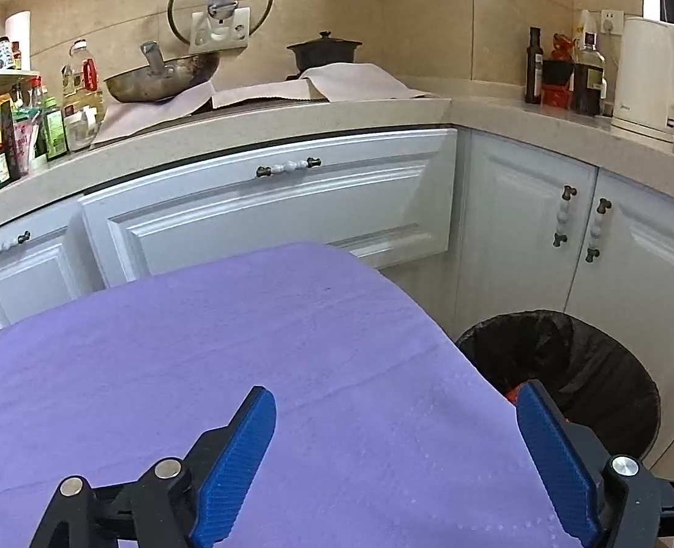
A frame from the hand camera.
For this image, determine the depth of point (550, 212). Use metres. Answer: 0.626
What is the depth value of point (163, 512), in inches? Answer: 2.4
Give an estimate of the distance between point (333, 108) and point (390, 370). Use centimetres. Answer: 55.4
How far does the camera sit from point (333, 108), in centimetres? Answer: 68.1
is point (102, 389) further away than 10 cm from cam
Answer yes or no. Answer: yes
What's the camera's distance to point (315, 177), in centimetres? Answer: 70.5
